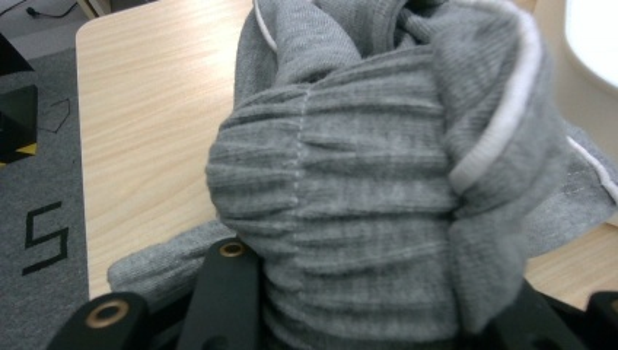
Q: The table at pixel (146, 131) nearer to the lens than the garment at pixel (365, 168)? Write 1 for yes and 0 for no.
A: 0
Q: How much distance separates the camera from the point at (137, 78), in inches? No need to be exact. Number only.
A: 11
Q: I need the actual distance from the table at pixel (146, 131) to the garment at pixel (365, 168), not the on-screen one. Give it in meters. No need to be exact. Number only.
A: 0.24
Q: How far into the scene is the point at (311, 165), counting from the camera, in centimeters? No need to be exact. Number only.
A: 7
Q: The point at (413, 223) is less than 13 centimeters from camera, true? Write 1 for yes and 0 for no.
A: 1
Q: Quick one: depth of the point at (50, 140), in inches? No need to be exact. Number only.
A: 44
